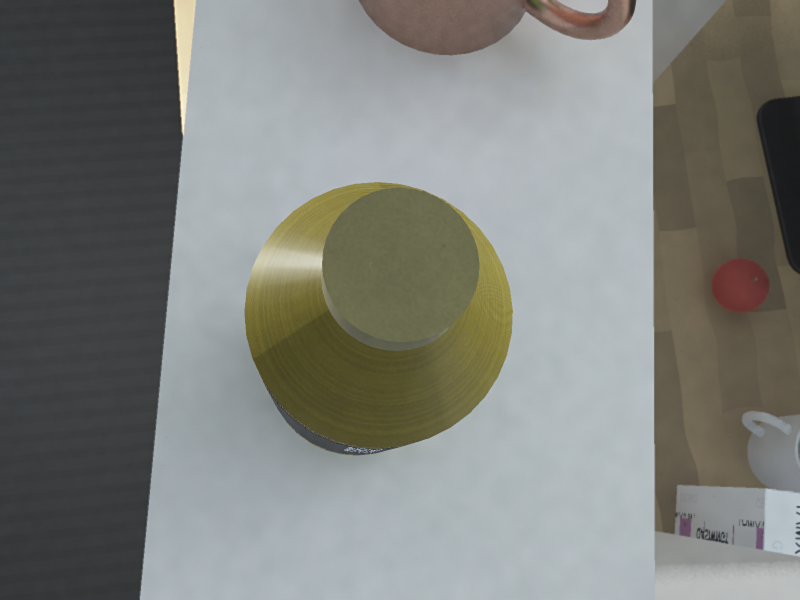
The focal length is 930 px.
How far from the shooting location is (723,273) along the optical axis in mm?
1044

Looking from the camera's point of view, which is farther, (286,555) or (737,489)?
(737,489)

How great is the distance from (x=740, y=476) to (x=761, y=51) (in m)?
0.516

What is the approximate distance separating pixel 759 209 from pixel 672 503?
36.3 centimetres

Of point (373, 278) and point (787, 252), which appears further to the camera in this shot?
point (787, 252)

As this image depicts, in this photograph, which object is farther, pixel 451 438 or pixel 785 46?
pixel 785 46

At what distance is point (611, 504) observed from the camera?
35.0 centimetres

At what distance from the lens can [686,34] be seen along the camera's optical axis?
38.69 inches

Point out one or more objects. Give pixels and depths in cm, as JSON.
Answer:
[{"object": "mug", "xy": [774, 449], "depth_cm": 99.2}]

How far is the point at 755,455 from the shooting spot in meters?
1.034

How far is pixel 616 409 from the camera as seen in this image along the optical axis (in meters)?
0.357

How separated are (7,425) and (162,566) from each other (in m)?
1.476

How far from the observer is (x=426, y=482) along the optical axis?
13.60 inches

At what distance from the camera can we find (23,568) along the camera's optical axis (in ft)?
5.334

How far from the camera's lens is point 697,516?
0.974m

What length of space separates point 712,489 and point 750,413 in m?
0.104

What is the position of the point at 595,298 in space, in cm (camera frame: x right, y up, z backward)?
(7.6, 0.1, -36.4)

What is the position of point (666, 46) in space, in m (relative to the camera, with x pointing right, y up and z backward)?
(0.288, 0.274, -1.007)
